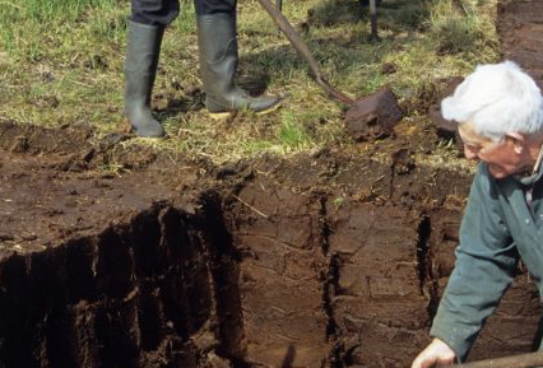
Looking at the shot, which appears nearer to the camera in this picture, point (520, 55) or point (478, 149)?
point (478, 149)

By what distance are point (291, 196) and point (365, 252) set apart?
0.46 metres

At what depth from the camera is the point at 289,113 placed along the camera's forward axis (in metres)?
5.98

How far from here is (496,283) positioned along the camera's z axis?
4.08m

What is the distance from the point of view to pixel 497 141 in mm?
3524

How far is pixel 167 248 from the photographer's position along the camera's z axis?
5.40m

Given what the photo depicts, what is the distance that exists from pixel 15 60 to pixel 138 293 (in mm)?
2276

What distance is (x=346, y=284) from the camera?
5633 millimetres

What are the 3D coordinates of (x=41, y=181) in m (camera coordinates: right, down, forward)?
(-1.16, -0.01, 5.61)

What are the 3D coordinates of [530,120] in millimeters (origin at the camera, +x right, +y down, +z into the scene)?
(814, -200, 3491)

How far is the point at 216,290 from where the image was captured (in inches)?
224

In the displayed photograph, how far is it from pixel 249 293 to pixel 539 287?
7.00 feet

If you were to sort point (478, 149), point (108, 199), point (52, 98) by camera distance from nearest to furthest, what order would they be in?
point (478, 149), point (108, 199), point (52, 98)

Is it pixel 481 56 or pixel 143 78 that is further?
pixel 481 56

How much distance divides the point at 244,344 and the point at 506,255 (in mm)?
2105

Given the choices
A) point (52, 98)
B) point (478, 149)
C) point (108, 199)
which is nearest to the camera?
point (478, 149)

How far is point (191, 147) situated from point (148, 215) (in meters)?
0.66

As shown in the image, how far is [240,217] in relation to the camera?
569 cm

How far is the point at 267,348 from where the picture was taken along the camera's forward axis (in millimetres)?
5799

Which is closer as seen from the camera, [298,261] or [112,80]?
[298,261]

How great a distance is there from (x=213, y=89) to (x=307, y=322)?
1391 millimetres

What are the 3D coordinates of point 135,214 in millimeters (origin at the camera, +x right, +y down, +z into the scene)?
(-635, 141, 5237)

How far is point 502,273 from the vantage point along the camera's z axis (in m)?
4.09
